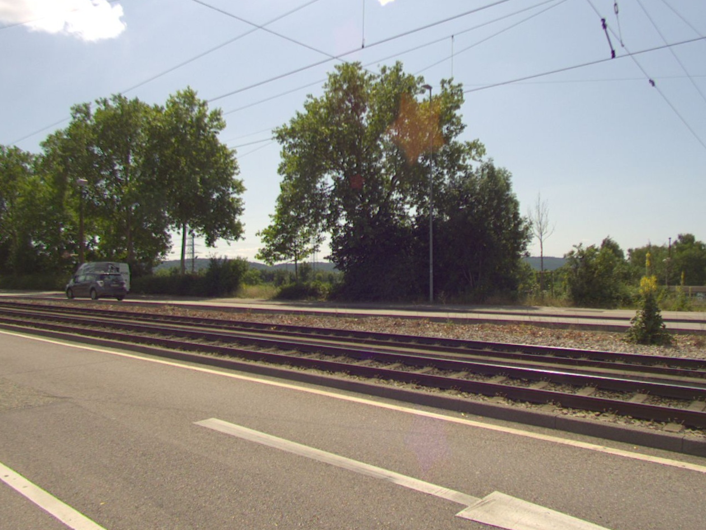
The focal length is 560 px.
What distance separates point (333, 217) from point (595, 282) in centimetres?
1486

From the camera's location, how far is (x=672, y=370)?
8576 millimetres

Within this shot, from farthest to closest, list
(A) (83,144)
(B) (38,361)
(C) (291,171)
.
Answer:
(A) (83,144)
(C) (291,171)
(B) (38,361)

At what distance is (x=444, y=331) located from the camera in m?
14.9

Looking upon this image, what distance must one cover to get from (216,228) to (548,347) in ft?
127

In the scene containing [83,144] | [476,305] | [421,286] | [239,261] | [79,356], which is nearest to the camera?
[79,356]

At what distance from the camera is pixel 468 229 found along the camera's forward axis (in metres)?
29.8

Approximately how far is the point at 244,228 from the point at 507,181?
25705 millimetres

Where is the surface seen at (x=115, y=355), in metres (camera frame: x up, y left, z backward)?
(-1.61, 4.33, -10.26)

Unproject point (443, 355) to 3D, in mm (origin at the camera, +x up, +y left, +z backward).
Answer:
(-1778, -1839, -11335)

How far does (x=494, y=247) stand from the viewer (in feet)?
97.7

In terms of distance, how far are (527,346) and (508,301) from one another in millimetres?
16877

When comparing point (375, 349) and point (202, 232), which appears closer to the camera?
point (375, 349)

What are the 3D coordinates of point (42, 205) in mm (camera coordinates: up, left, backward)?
(6071, 32500, -58764)

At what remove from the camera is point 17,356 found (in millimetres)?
10370

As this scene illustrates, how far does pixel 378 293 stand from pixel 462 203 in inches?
294

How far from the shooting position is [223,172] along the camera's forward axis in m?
47.4

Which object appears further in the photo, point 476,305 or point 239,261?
point 239,261

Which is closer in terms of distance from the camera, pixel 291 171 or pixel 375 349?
pixel 375 349

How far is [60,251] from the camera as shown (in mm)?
60669

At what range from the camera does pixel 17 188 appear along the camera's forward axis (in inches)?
2543

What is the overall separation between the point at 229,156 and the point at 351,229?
17756 mm

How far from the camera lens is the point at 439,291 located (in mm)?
32770
